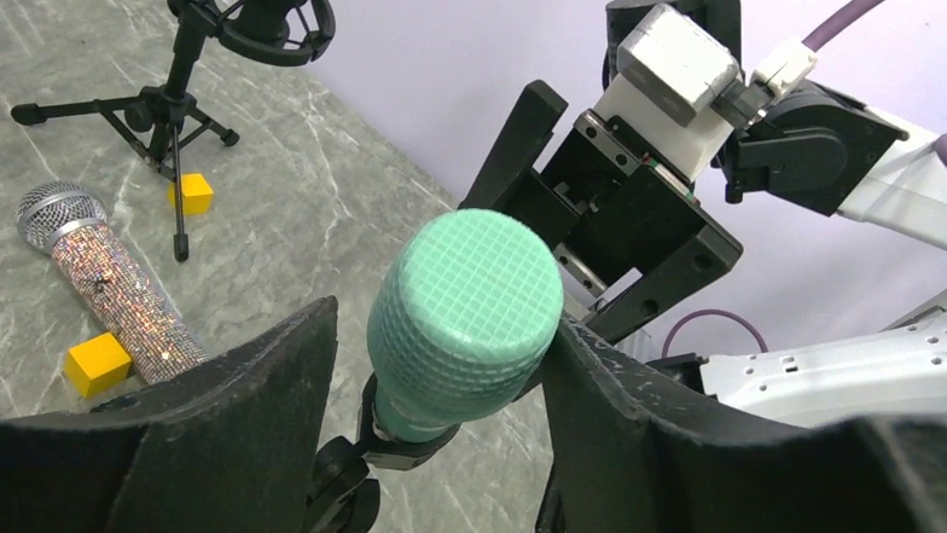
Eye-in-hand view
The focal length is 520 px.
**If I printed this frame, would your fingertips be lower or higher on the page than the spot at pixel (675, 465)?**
higher

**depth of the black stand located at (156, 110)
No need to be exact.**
41cm

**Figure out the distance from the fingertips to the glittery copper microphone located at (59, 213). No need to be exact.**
32cm

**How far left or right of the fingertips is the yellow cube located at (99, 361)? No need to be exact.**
21cm left

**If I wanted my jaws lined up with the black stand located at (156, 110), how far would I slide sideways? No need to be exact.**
24cm left

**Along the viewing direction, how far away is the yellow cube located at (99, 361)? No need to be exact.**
31cm

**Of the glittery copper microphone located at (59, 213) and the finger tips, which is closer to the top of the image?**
the glittery copper microphone located at (59, 213)

